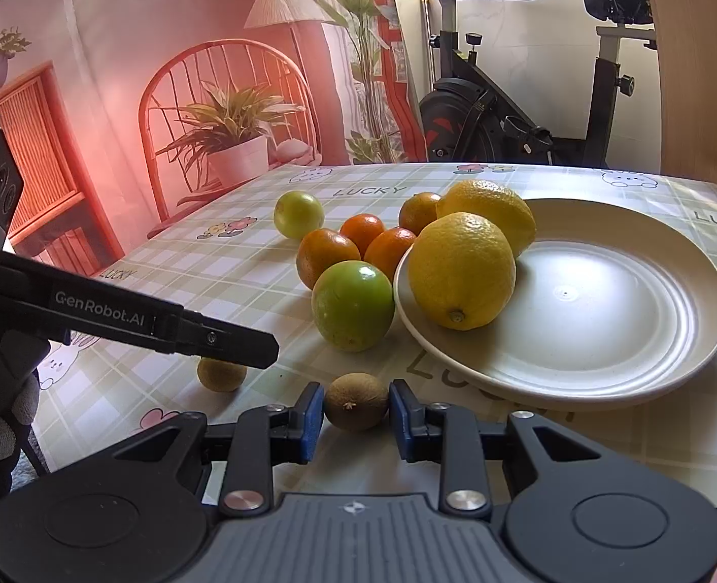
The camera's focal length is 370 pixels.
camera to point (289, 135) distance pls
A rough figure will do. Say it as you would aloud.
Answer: thirty-two inches
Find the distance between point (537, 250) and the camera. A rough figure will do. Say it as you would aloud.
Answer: nine inches
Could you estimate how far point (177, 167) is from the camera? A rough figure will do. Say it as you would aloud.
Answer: twenty-seven inches
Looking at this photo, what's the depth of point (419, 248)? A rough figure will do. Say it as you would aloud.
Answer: seven inches
